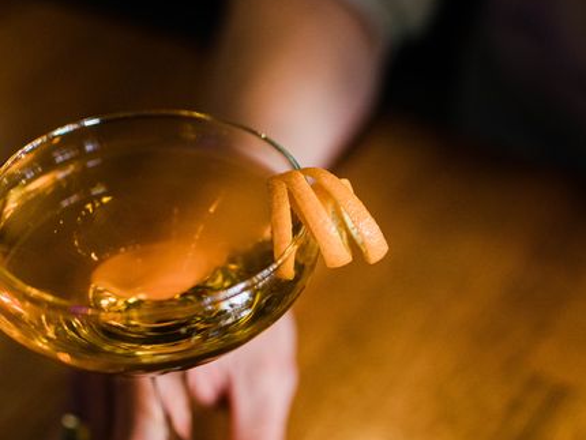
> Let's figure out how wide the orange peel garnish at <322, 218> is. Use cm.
3.5 centimetres
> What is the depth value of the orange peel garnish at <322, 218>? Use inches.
16.2 inches
